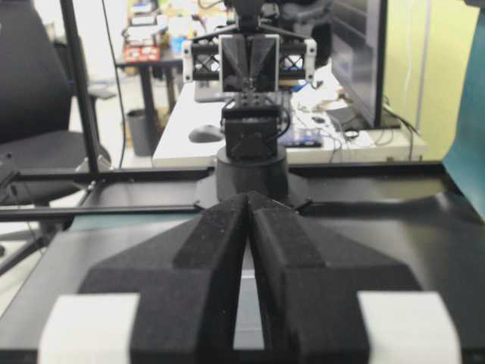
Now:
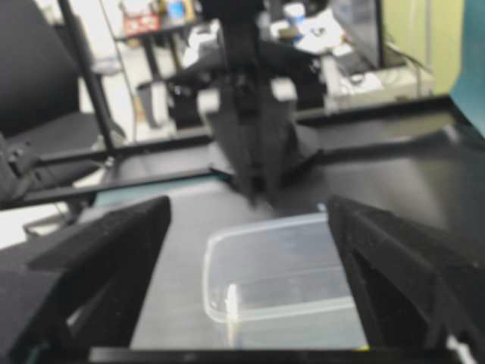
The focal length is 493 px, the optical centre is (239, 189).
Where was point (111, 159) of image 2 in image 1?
[93, 183]
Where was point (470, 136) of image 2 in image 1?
[460, 207]
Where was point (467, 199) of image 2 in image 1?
[454, 271]
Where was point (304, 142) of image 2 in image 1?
[294, 191]
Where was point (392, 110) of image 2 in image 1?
[384, 170]
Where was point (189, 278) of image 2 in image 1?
hidden
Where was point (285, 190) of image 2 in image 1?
hidden
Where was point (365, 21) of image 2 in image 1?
[365, 80]
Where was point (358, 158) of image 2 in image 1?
[346, 215]
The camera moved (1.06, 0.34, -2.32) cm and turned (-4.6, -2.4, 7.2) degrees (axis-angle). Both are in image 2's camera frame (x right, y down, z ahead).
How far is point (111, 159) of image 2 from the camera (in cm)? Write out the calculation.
In image 1: (93, 183)
Lens distortion: small
With the camera's turn undone = (93, 183) rotated by (4.6, 2.4, -7.2) degrees = (113, 161)
Parallax in x = 113 - 111 = 2 px, too small to triangulate
Depth ≈ 94.0 cm
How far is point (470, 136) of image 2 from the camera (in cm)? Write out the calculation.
In image 1: (460, 207)
Lens distortion: small
With the camera's turn undone = (460, 207) rotated by (4.6, 2.4, -7.2) degrees = (484, 138)
Parallax in x = 484 - 470 = 14 px
Pixels from centre = 484 - 239 = 245 px
Depth = (focal length * move right - pixels from centre * move ahead) / parallax = (493 * 1.06 - 245 * (-2.32)) / 14 = (522.58 - (-568.4)) / 14 = 1090.98 / 14 = 77.9 cm
